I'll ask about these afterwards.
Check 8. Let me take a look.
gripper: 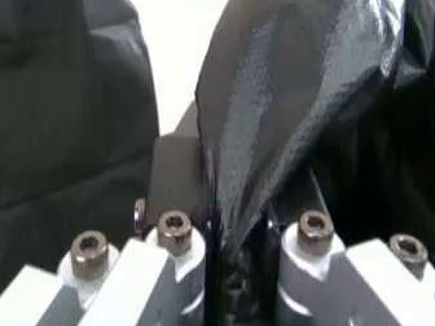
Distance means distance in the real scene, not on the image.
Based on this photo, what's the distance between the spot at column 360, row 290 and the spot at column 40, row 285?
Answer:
57 mm.
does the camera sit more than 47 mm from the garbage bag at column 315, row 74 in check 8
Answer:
Yep.
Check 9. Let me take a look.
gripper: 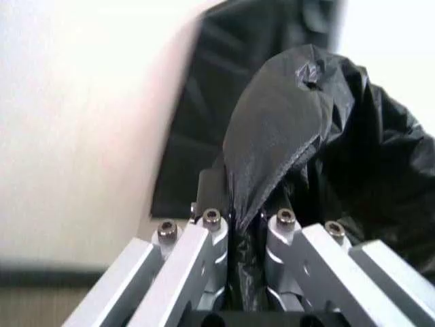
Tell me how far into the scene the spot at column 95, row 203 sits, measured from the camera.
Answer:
357 mm.
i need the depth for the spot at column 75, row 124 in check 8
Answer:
428 mm.
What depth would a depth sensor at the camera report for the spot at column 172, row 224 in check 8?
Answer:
93 mm.
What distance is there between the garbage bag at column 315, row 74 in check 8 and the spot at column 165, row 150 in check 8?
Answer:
42 mm.
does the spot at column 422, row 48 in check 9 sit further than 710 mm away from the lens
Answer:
Nope.
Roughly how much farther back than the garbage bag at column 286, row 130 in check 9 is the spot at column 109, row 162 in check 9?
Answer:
237 mm.
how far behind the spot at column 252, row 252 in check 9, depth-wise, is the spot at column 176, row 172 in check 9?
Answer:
256 mm.
